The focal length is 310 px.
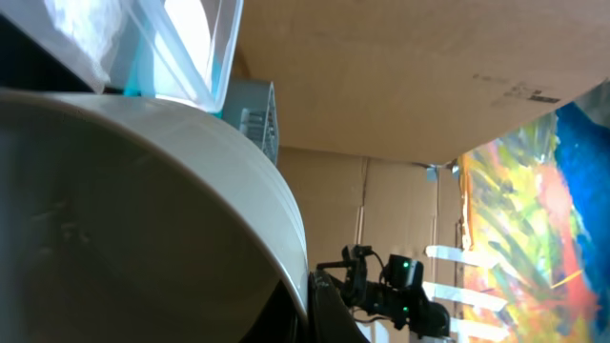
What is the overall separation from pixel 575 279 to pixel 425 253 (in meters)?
0.697

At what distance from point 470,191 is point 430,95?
30.85 inches

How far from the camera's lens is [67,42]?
181mm

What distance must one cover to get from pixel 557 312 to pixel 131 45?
173.8 cm

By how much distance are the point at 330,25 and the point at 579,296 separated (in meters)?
1.585

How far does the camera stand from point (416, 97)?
0.756m

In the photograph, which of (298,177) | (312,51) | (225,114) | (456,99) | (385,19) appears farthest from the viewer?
(298,177)

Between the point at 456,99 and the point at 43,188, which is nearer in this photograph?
the point at 43,188

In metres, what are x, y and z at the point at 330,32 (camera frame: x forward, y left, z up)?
(0.577, -0.045, 0.262)

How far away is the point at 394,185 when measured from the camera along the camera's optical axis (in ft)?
4.310

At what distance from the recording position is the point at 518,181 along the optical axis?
138.3 cm

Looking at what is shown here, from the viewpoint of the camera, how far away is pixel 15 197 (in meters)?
0.099

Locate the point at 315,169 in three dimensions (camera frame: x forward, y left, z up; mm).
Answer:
(1303, -38, 15)

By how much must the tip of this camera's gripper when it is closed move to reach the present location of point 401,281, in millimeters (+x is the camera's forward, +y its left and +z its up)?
(533, -196, -188)

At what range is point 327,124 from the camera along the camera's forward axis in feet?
3.211

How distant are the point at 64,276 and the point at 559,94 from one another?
87.8 centimetres

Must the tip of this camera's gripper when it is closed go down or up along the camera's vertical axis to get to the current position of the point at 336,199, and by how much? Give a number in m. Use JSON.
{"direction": "down", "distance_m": 0.077}

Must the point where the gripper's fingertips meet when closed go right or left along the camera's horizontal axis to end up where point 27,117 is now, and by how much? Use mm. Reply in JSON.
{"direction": "left", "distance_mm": 75}

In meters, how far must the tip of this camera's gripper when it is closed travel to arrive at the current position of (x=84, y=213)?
0.093

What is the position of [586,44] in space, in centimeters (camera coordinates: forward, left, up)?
(52.2, -47.7, 21.8)

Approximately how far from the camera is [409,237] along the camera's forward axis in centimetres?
127.5

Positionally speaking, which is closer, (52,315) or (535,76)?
(52,315)

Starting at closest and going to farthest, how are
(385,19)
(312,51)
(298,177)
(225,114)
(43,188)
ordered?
(43,188) < (385,19) < (225,114) < (312,51) < (298,177)

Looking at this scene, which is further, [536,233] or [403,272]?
[536,233]

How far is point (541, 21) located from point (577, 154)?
1.331 meters

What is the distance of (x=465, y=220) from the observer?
132.0 cm

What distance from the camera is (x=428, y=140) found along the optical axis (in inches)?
39.54
